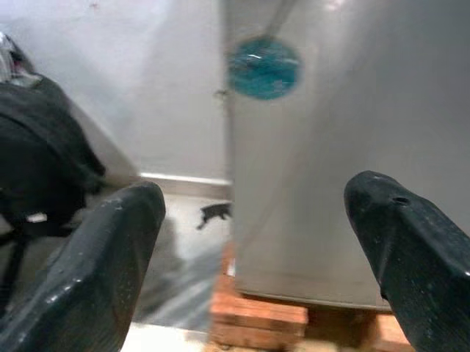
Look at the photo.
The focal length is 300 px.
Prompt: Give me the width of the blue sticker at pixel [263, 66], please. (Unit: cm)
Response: I'd put it at 7.5 centimetres.

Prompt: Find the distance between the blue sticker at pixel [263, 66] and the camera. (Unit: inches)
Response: 12.5 inches.

